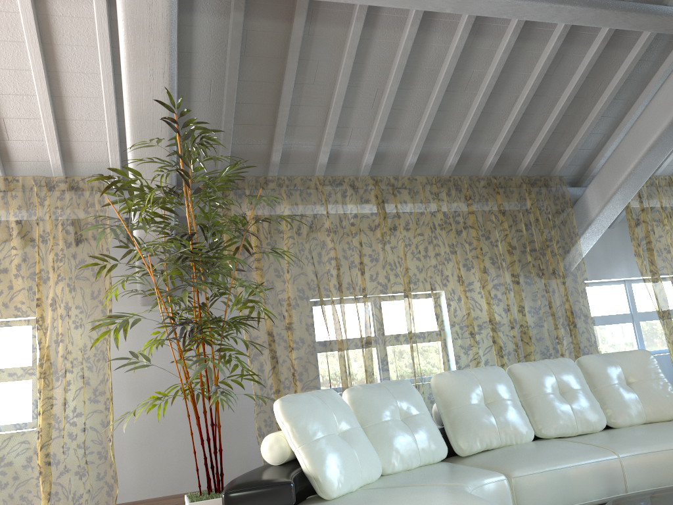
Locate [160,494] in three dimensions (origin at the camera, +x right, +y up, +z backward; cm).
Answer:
(-150, -207, -498)

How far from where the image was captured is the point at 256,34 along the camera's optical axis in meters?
4.10

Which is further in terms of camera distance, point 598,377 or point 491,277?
point 491,277

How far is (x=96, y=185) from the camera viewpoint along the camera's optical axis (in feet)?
37.2

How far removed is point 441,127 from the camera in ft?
17.1

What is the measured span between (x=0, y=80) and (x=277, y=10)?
1930 mm

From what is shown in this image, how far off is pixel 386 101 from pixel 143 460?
3658 mm

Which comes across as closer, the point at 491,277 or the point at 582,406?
the point at 582,406

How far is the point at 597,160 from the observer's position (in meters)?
6.02

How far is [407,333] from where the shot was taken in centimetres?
1038

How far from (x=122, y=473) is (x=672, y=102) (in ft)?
18.4

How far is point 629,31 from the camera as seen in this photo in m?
4.84

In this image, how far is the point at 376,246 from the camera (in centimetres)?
1083

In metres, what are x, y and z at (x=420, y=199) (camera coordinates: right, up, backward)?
(1.56, 0.98, -10.75)

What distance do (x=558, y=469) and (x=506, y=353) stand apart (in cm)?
798

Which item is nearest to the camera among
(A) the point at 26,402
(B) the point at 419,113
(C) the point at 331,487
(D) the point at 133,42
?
(C) the point at 331,487

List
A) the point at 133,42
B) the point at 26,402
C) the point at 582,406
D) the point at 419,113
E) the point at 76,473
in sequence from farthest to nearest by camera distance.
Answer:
the point at 26,402, the point at 76,473, the point at 419,113, the point at 133,42, the point at 582,406

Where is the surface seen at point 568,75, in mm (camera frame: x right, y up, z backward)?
(2018, 1539, -5064)

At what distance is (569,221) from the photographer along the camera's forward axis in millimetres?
10766

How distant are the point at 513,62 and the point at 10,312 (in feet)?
33.5

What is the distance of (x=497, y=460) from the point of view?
8.74ft

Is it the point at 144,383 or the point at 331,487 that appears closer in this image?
the point at 331,487

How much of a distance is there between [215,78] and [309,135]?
3.14 ft
